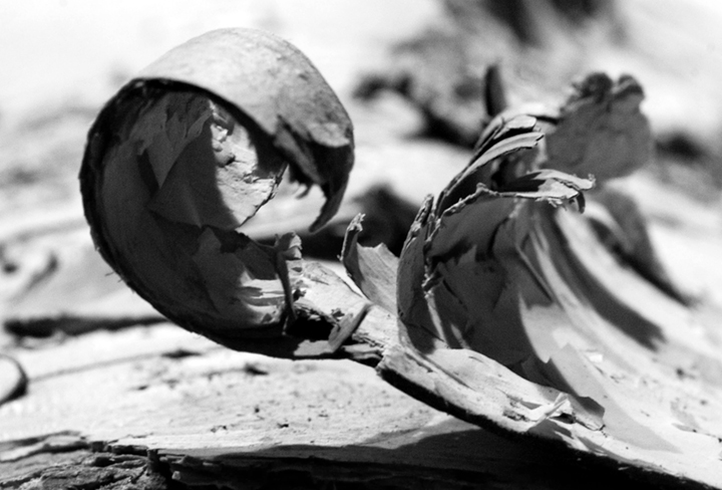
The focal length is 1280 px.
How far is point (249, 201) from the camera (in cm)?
18.1
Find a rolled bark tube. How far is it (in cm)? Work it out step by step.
Position in the image: (213, 176)
Edge pixels: (170, 317), (258, 31)
Size in pixels = √((258 − 170)² + (317 − 31)²) = 299 px
Real size ≈ 4.0 cm
Depth = focal length × real size / size in pixels = 1280 × 4.0 / 299 = 17.1 cm
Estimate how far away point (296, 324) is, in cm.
17.0
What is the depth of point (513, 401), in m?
0.17
